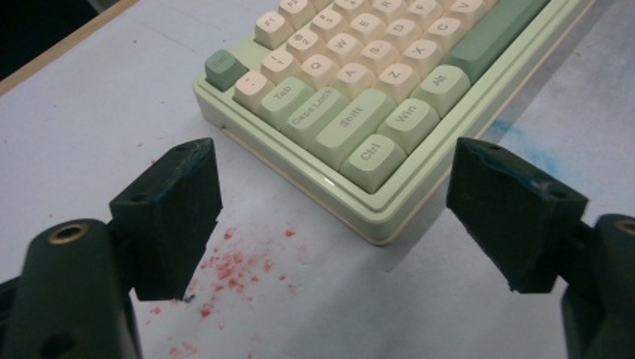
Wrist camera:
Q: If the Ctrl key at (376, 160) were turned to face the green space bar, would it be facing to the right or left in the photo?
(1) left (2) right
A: (2)
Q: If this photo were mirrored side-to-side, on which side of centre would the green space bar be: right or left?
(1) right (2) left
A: (2)
